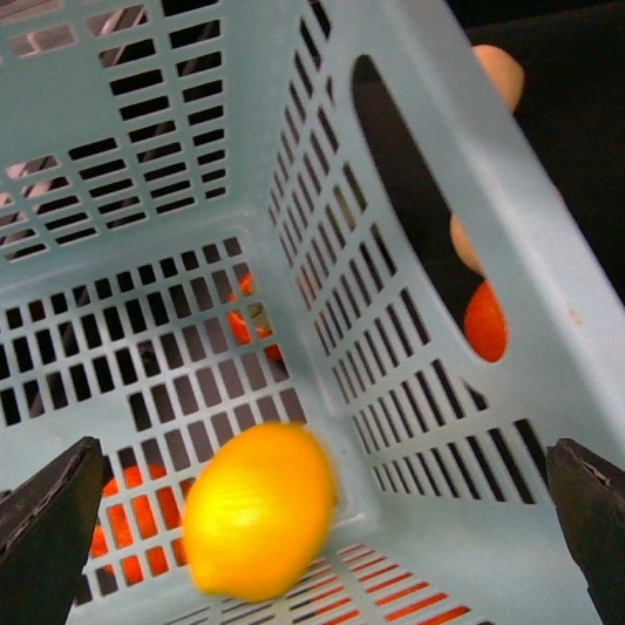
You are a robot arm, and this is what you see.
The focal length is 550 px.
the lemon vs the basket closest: The lemon
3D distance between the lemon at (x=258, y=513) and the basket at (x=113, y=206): 18.5 cm
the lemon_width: 6.9 cm
